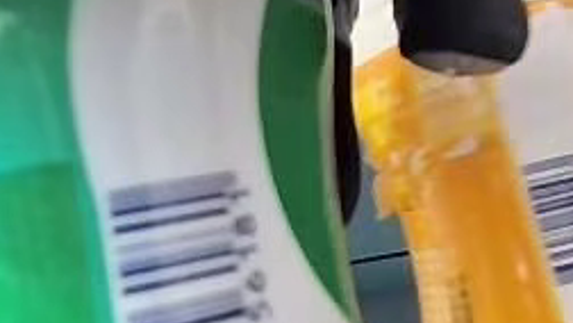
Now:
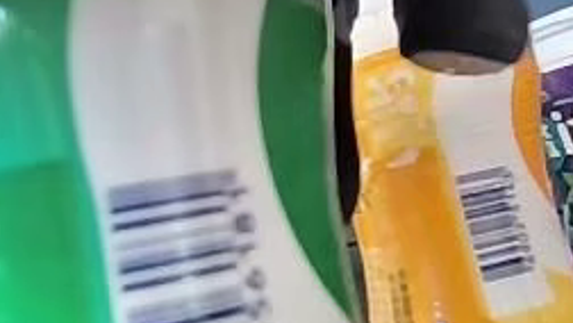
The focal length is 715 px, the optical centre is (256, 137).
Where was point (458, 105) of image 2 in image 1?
[521, 88]
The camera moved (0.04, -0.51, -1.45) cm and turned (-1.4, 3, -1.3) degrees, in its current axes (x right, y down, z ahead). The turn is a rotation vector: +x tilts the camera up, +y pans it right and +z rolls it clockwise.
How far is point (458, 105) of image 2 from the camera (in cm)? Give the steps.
Match in image 1: (521, 88)
Lens distortion: small
Without the rotation = (521, 88) rotated by (1.4, -3, 1.3) degrees = (481, 77)
Shift in y = 77 - 105 = -28 px
Pixels from centre = 77 - 137 = -60 px
Depth = (focal length · move down - pixels from centre · move ahead) / shift = (715 · (-0.51) - (-60) · (-1.45)) / (-28) = (-364.65 - 87) / (-28) = -451.65 / (-28) = 16.1 cm
